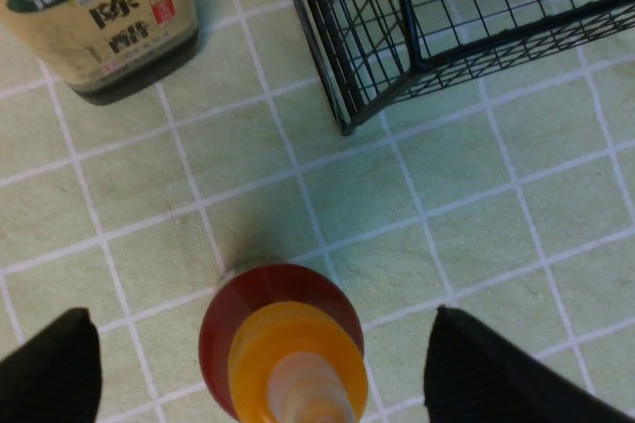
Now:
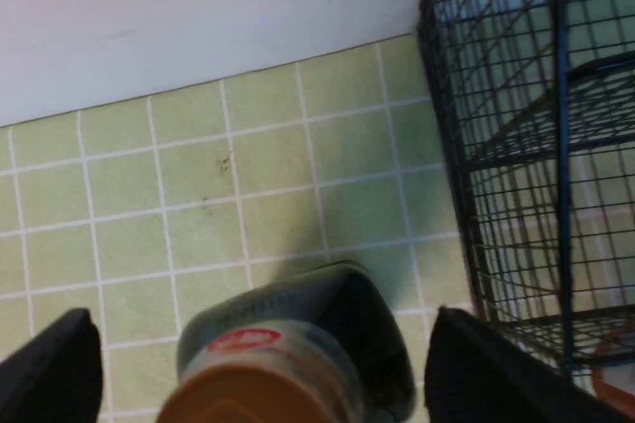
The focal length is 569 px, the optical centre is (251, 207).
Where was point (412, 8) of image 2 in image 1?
out of view
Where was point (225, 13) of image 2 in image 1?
out of view
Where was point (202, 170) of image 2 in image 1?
out of view
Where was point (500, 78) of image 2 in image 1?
out of view
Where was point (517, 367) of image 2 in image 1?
on the gripper
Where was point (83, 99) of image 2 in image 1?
out of view
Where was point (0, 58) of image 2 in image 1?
out of view
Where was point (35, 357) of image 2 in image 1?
on the gripper
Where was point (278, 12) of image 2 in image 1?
out of view
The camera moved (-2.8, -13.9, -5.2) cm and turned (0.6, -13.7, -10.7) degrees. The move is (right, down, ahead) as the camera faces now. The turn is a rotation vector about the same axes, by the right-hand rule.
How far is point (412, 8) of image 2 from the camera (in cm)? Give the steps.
Same point in image 1: out of view, so can't triangulate
Depth ≈ 29.6 cm
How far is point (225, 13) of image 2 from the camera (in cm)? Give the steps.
Same point in image 1: out of view, so can't triangulate
Depth ≈ 26.7 cm
